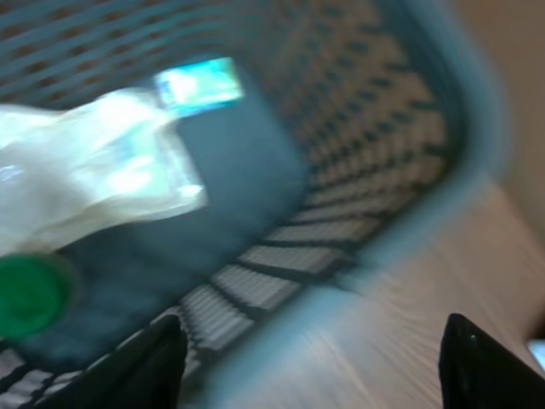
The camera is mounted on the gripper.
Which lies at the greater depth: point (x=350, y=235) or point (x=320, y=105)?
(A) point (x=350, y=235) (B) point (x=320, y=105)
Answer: B
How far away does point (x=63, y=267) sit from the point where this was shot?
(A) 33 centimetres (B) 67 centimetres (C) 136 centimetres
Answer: A
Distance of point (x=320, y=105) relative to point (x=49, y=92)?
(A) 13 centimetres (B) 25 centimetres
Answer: B
